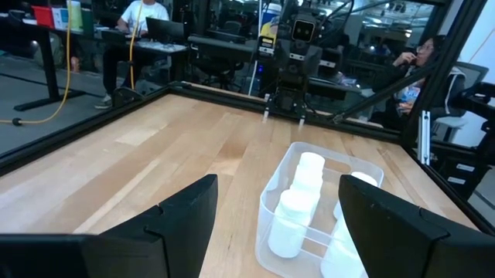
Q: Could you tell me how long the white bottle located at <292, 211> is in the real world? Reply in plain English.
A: I'd put the white bottle located at <292, 211> at 7 cm.
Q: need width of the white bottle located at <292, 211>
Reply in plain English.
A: 3 cm or so.
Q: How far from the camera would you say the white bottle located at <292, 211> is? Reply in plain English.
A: Approximately 27 cm.
